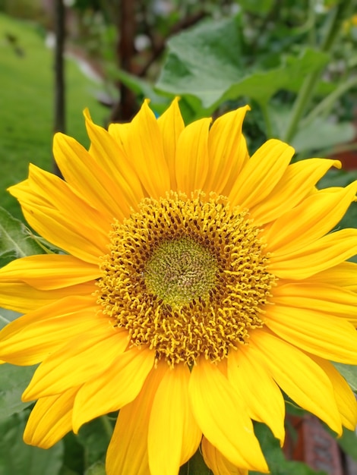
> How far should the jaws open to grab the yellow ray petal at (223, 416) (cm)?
Something like 2.5 cm.
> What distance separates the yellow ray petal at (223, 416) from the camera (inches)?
The depth is 15.7 in.
